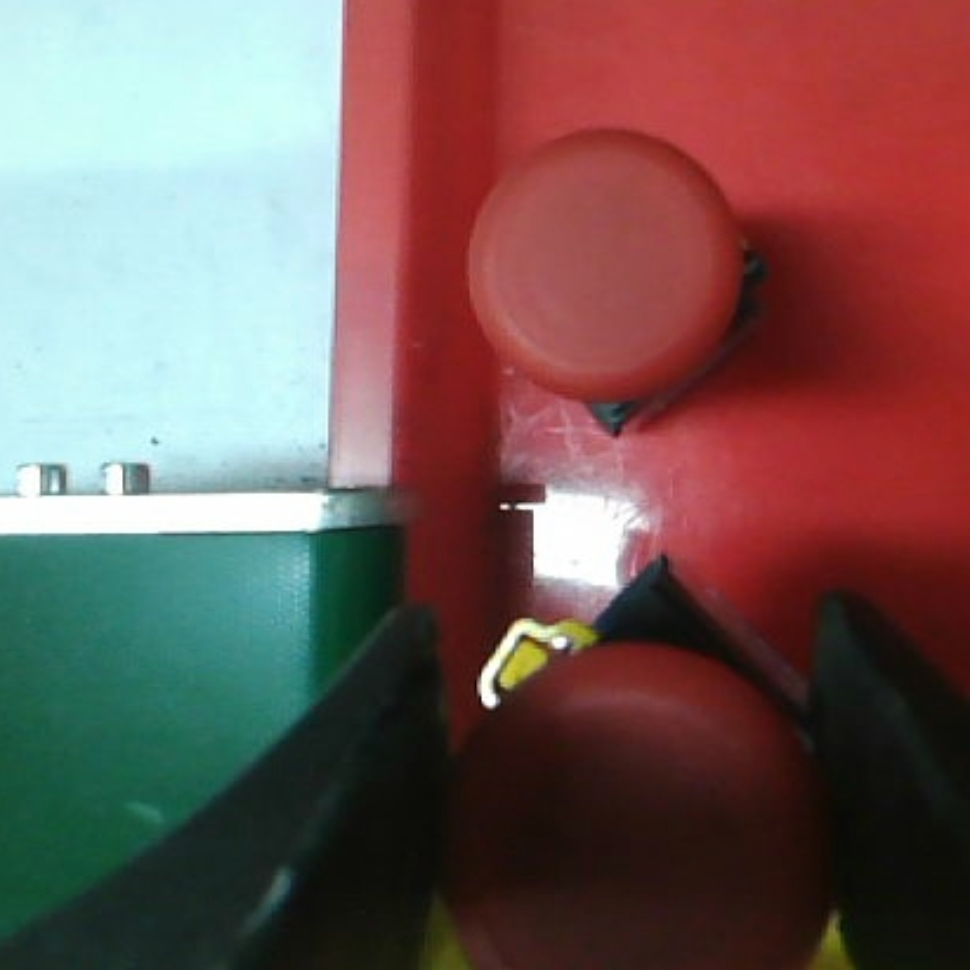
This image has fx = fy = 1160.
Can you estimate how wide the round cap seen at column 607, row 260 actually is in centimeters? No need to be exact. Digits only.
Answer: 4
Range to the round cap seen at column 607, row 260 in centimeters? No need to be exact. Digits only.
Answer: 16
